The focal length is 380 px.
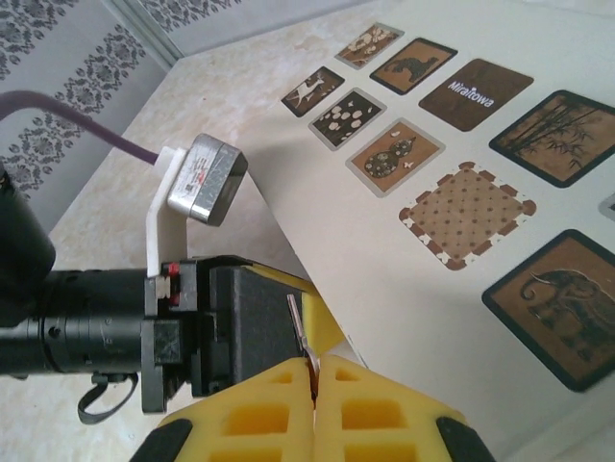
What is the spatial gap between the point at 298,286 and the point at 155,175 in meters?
0.404

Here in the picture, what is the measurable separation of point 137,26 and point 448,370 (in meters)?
0.846

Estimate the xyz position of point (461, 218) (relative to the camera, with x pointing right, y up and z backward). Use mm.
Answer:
(63, 7, -153)

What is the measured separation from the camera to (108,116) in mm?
727

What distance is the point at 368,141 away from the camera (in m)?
0.203

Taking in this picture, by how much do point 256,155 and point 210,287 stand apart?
105mm

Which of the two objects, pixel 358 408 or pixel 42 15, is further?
pixel 42 15

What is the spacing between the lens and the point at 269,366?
0.575ft

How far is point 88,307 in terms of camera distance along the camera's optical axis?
18.6 centimetres

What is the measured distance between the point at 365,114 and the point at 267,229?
157 mm

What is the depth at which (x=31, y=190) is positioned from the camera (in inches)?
25.49

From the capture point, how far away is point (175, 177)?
0.192m

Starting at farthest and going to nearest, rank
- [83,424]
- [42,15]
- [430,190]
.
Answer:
[42,15] → [83,424] → [430,190]

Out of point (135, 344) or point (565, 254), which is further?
point (135, 344)

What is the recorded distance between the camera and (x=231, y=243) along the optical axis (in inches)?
14.06

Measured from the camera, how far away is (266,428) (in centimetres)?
7.3

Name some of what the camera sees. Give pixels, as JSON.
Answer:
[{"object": "key", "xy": [298, 324]}]

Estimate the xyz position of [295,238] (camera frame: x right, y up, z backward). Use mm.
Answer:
(-6, -2, -194)
